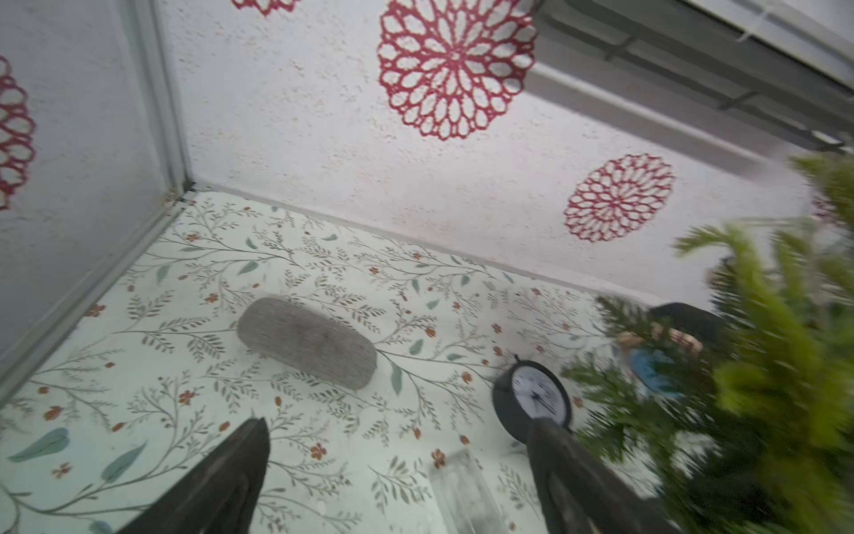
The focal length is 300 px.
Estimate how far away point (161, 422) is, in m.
0.27
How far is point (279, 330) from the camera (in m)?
0.32
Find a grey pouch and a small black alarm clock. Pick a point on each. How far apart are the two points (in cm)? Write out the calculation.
Grey pouch: at (283, 330), depth ≈ 32.5 cm
Small black alarm clock: at (529, 394), depth ≈ 35.9 cm
Offset across the image ≈ 29.3 cm
Depth offset = 35.9 − 32.5 = 3.4 cm
Total distance = √(offset across the image² + depth offset²) = √(29.3² + 3.4²) = 29.5 cm
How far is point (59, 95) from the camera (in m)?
0.30
